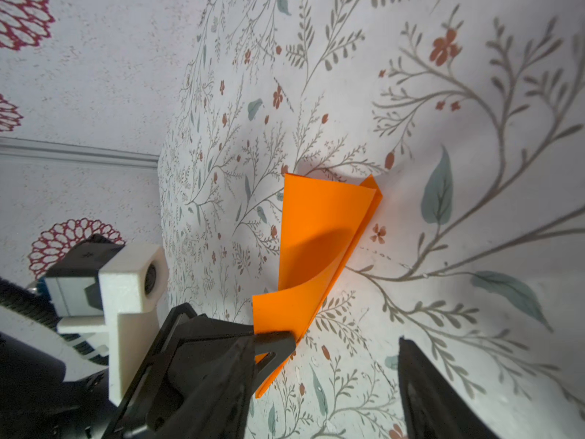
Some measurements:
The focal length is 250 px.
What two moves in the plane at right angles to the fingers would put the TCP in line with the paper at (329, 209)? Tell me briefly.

Roughly 0.3 centimeters to the right and 1.9 centimeters up.

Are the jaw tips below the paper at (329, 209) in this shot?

Yes.

